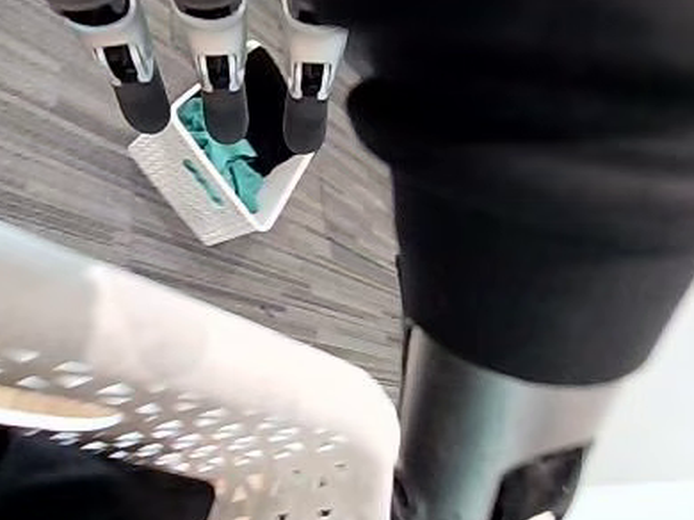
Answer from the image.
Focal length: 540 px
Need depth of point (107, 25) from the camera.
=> 12.8 centimetres
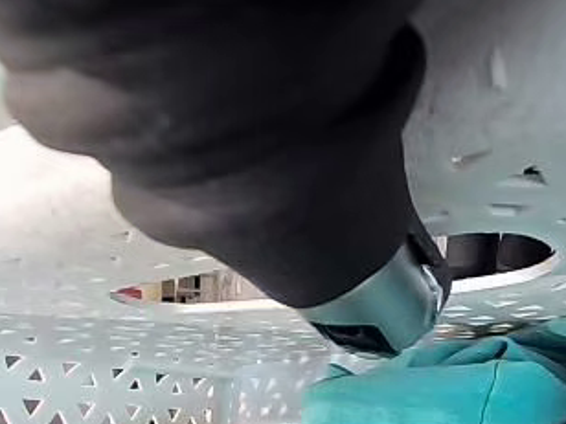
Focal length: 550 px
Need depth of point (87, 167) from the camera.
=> 8.4 centimetres
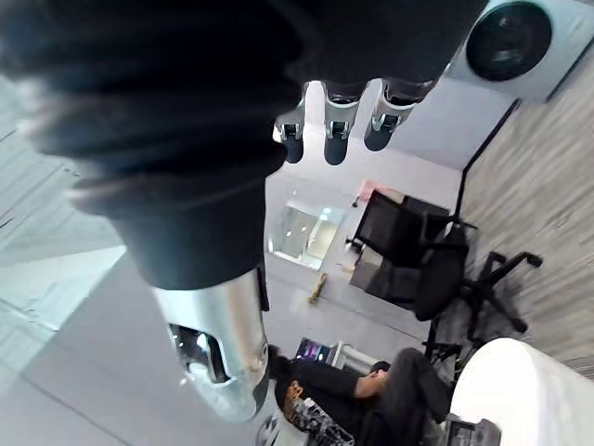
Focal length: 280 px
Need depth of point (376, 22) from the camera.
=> 4.6 centimetres
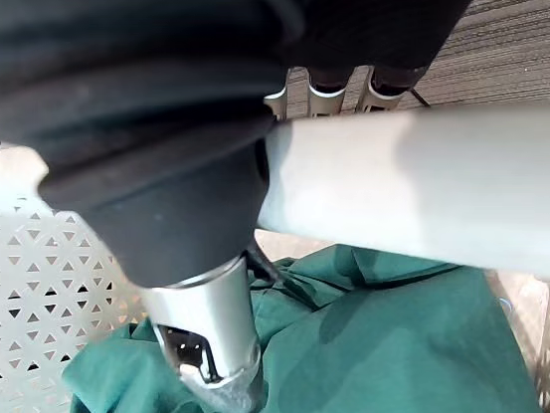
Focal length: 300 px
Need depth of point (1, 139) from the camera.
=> 4.1 centimetres
